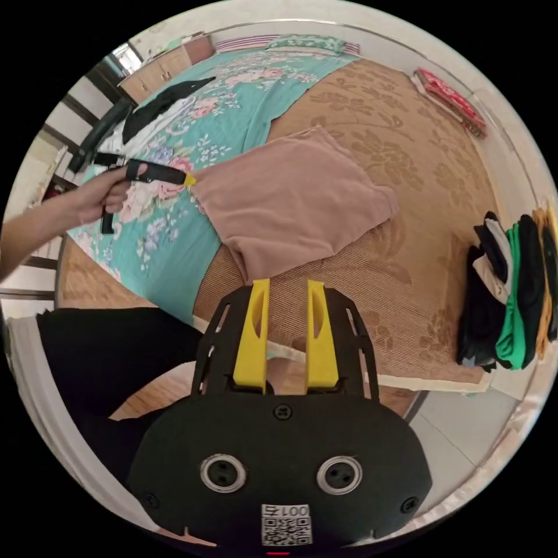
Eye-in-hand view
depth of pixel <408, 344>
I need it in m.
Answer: Maybe 0.274 m.
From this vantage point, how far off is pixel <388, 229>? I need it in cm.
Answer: That's 29.9 cm.
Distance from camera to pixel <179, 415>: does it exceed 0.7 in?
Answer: yes
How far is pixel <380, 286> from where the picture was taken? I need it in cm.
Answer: Looks like 28.7 cm.
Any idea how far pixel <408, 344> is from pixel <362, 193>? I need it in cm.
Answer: Around 34.6 cm, point to point.
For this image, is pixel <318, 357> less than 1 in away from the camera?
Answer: no
